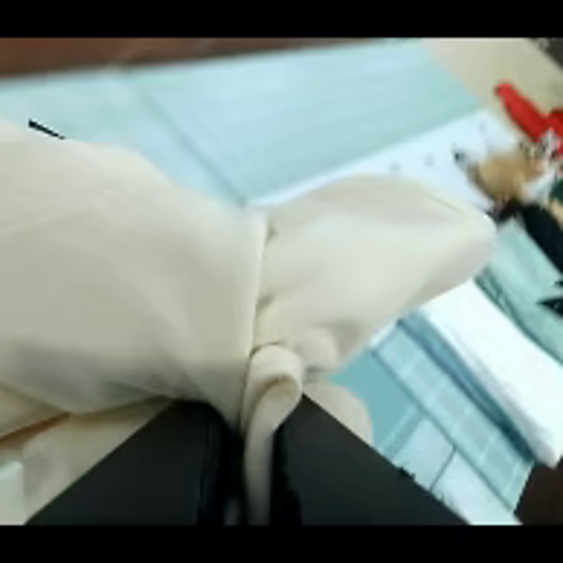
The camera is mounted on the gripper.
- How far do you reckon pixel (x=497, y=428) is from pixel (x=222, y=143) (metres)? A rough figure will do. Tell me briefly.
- Roughly 0.5 metres.
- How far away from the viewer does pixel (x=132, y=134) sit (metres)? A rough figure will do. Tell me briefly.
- Its depth is about 0.8 metres.
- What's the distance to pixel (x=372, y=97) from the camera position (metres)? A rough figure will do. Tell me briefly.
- Pixel (x=372, y=97) sits about 1.3 metres away.
